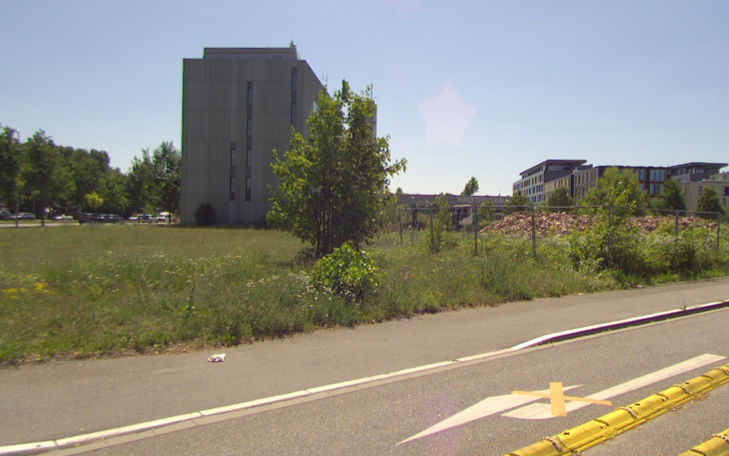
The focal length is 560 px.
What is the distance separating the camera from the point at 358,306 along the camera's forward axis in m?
8.32

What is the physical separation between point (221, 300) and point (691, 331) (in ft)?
23.0

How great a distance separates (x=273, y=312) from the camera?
769 cm

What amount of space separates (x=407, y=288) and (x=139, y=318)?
4306mm

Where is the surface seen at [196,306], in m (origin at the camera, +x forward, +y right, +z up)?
(8.16, -2.37, -1.07)

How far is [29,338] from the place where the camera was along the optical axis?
6.57 m

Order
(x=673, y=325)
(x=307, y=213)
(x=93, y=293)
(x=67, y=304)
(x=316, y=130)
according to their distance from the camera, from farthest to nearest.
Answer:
1. (x=316, y=130)
2. (x=307, y=213)
3. (x=93, y=293)
4. (x=673, y=325)
5. (x=67, y=304)

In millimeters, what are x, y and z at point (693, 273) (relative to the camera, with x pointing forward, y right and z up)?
(15722, 9547, -1281)

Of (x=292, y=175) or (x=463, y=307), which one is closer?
(x=463, y=307)

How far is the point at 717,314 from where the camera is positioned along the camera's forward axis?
9.67 meters

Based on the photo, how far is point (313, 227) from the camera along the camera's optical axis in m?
16.3

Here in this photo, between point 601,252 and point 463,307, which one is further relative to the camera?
point 601,252

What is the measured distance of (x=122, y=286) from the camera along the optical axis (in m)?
10.5

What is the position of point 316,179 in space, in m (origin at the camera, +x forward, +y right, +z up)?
(17.40, -1.45, 1.42)

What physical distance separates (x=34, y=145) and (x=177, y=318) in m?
64.6

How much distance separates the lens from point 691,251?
16438 mm

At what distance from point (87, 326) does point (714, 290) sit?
12.9 meters

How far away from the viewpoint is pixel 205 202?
3094 inches

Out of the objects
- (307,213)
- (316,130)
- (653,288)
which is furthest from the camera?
(316,130)

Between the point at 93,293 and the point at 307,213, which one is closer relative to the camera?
the point at 93,293

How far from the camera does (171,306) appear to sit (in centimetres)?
829

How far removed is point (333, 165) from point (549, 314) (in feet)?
33.8

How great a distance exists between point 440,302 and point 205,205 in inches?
2853
